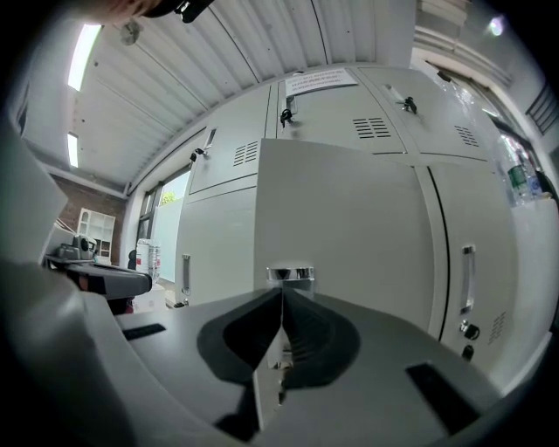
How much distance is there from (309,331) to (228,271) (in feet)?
0.721

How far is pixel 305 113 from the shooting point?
267 mm

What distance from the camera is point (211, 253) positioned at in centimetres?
27.0

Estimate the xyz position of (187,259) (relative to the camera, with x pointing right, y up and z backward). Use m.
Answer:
(-0.250, -0.096, -0.299)

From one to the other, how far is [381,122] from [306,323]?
360mm

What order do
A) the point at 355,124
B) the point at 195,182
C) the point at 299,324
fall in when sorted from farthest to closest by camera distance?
1. the point at 195,182
2. the point at 355,124
3. the point at 299,324

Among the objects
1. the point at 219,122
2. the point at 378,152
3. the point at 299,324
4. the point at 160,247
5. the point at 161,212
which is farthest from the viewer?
the point at 161,212

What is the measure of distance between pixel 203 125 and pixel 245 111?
4.894 feet

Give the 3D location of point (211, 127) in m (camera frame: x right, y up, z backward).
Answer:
(-0.275, 0.380, -0.415)

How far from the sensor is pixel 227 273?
24.5 cm

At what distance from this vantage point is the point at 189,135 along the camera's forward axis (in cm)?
135.9

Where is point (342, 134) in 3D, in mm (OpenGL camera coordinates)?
(122, 178, -222)

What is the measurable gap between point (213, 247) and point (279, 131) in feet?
1.024

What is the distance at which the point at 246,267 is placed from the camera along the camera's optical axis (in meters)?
0.233

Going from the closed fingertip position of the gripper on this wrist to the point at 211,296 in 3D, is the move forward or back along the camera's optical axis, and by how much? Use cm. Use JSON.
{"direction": "forward", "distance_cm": 14.2}

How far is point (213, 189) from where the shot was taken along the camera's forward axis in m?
0.313

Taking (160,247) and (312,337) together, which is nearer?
(312,337)

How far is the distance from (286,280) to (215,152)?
418 mm

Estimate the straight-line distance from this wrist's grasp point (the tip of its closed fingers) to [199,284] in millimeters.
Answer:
264

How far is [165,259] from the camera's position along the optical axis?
1.600m

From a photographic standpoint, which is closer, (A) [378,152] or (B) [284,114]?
(A) [378,152]

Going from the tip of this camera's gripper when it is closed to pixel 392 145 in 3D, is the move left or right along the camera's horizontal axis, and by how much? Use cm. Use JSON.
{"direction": "right", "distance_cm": 21.5}

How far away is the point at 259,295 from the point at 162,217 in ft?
8.822

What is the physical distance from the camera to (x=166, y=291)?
58.37 inches

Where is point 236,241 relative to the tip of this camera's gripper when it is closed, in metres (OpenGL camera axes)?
(-0.084, 0.017, -0.146)

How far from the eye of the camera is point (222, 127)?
381mm

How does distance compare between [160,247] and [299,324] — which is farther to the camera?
[160,247]
